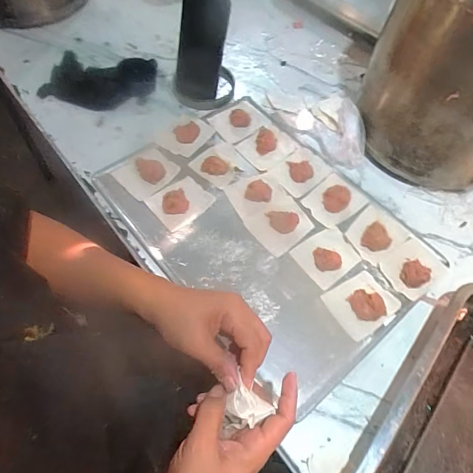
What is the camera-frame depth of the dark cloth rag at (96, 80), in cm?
70.1
